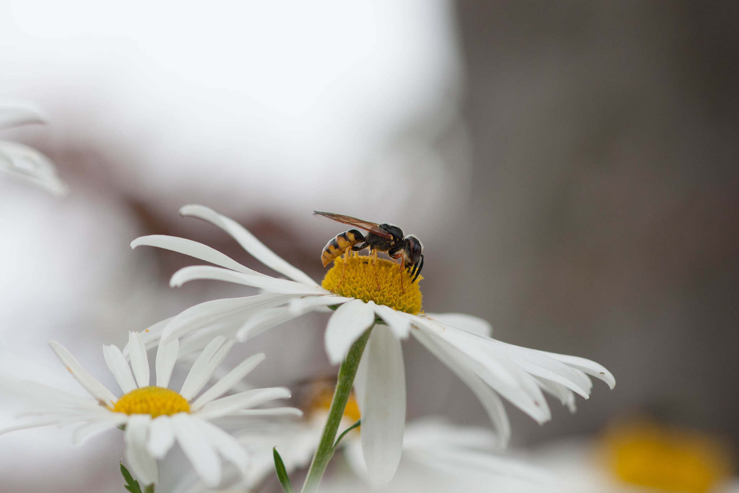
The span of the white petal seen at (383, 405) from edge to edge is 5 mm.
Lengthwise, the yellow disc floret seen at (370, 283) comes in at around 14 mm.
